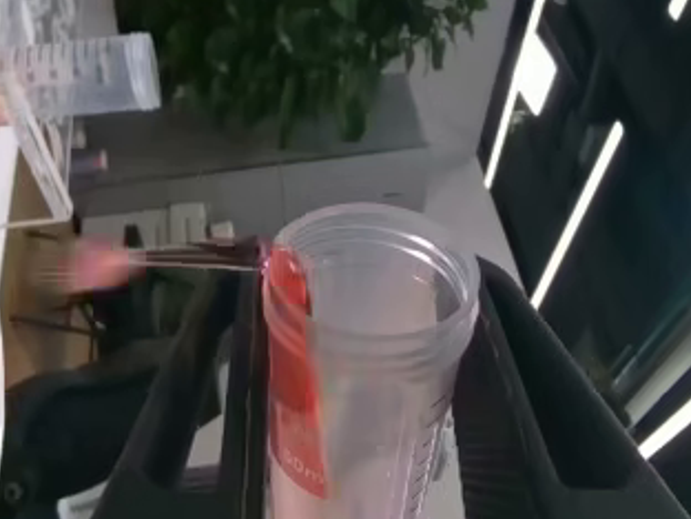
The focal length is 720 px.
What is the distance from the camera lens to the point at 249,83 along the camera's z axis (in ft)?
9.589

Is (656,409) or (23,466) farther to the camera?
(656,409)

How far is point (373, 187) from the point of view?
141.12 inches

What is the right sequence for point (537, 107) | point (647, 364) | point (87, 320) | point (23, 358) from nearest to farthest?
point (23, 358) < point (87, 320) < point (647, 364) < point (537, 107)

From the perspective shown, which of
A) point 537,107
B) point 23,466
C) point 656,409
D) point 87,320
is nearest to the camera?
point 23,466

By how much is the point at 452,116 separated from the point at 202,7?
1717 mm

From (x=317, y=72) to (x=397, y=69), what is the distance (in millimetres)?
809

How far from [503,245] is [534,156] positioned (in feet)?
7.300

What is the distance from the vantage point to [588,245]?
529.5cm

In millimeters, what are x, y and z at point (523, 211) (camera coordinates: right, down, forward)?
(1472, -387, 6119)

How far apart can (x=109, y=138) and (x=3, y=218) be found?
3.078m

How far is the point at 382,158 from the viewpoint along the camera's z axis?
3.424 m

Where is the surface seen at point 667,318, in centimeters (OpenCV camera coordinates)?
(185.6, 34.5, 425.4)

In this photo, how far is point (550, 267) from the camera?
5.779m

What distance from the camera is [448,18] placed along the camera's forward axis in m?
3.250

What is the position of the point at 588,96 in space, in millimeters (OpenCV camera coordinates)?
(1669, -1119, 5156)

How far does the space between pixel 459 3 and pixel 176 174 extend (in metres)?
1.463

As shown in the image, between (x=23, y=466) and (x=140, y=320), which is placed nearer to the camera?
(x=23, y=466)

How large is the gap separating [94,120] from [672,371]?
3.637 m

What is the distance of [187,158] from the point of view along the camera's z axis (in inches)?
130.19

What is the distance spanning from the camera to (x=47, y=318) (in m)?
2.680

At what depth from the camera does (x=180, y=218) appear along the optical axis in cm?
335.3

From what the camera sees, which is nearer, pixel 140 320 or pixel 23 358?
pixel 23 358
